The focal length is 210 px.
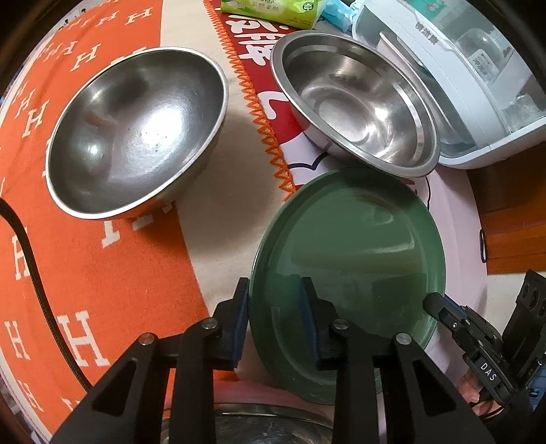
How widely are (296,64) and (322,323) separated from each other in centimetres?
17.4

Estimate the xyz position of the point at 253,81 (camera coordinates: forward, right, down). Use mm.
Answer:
(149, -16, -131)

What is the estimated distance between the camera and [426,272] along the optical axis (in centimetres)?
14.7

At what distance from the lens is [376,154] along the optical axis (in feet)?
0.530

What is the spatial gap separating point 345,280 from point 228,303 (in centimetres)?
8.3

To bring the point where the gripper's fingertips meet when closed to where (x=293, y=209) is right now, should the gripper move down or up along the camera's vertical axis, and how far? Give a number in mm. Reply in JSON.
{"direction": "up", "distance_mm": 49}

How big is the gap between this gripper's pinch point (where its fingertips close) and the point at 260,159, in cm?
8.6

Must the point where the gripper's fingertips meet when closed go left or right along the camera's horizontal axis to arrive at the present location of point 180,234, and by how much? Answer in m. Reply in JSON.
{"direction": "left", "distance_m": 0.058}

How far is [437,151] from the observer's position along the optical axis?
121 mm

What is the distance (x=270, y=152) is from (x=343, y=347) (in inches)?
5.00

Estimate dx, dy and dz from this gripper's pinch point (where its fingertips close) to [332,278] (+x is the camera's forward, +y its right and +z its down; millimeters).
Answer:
(4, 41, -4)

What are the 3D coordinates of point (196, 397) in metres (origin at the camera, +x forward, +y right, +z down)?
(0.043, -0.022, 0.047)

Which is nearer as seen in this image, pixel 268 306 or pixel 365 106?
pixel 268 306

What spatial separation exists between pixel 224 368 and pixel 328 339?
4.0 centimetres

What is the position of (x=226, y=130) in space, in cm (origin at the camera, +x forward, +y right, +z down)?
(13.7, -3.3, -7.3)

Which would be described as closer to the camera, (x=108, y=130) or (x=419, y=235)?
(x=108, y=130)

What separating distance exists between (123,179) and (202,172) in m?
0.053

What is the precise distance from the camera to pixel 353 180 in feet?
0.454

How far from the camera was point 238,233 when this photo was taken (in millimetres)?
131

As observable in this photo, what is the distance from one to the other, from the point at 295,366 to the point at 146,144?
0.556 ft

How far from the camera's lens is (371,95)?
152 millimetres

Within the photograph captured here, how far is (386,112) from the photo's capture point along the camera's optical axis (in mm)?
154

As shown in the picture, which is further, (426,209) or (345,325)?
(426,209)

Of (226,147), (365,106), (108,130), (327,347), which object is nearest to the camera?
(327,347)

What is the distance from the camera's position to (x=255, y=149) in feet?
0.459

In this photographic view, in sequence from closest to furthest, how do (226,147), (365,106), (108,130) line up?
(108,130) → (226,147) → (365,106)

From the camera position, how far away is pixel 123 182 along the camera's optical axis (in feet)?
0.319
